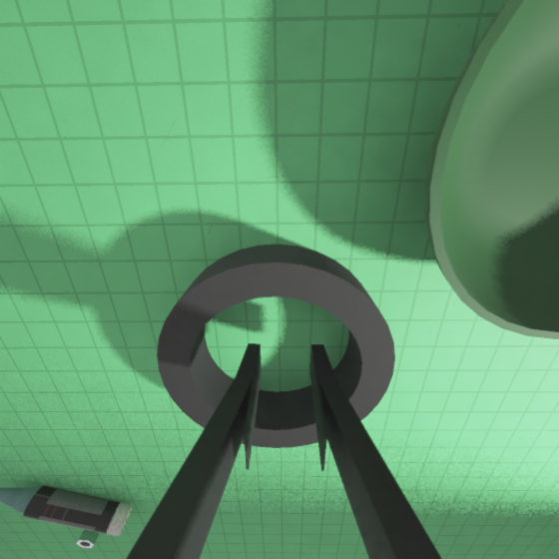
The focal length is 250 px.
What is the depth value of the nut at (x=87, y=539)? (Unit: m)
0.213 m.
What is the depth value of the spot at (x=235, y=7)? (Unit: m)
0.082 m.
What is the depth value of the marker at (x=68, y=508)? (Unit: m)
0.182 m.
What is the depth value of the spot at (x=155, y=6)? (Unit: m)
0.082 m.
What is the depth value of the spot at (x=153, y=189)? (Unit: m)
0.105 m.
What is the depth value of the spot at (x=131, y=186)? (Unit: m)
0.105 m.
